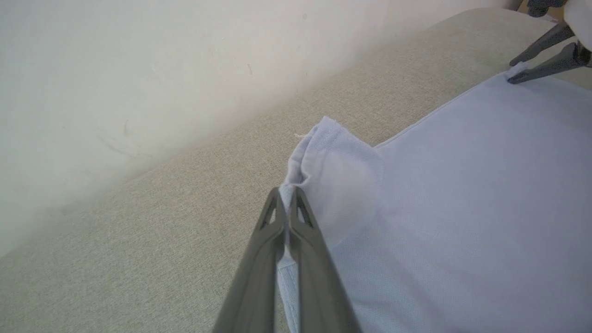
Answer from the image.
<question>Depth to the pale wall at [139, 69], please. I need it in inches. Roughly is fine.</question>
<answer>About 13 in.</answer>
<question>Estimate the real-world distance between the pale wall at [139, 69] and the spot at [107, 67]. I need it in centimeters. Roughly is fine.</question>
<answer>About 4 cm.</answer>
